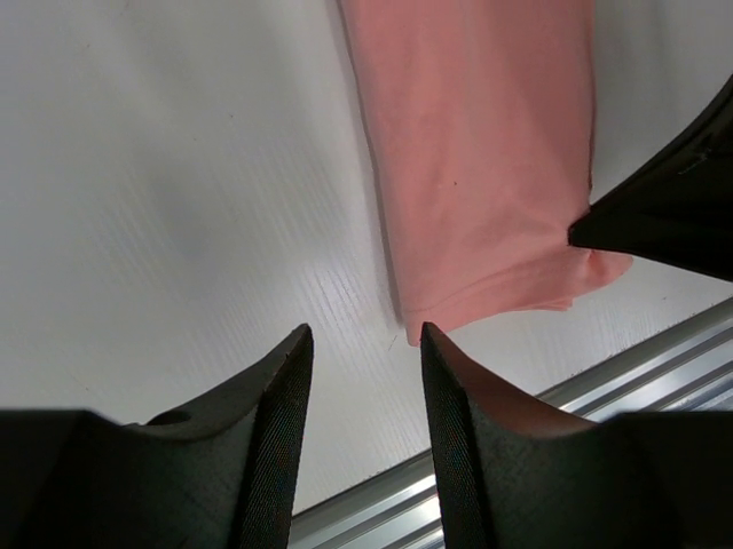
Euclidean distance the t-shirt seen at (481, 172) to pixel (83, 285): 21 cm.
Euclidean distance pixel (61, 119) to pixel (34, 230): 5 cm.
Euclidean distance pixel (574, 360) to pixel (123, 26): 32 cm.
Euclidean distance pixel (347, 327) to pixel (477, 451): 18 cm.
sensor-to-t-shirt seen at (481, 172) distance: 23 cm.
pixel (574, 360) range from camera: 30 cm.
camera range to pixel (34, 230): 20 cm.
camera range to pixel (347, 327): 25 cm.
